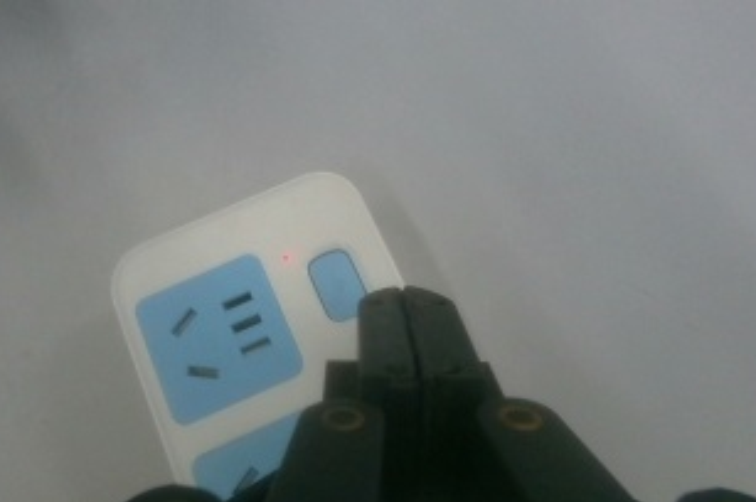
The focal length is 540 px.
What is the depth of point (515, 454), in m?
0.064
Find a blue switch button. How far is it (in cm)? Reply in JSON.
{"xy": [331, 284], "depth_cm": 13.6}
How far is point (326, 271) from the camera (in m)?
0.137
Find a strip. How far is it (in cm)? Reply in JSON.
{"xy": [203, 333], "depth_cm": 13.4}
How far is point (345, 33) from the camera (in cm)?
18.6
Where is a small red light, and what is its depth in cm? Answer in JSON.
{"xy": [286, 257], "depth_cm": 13.9}
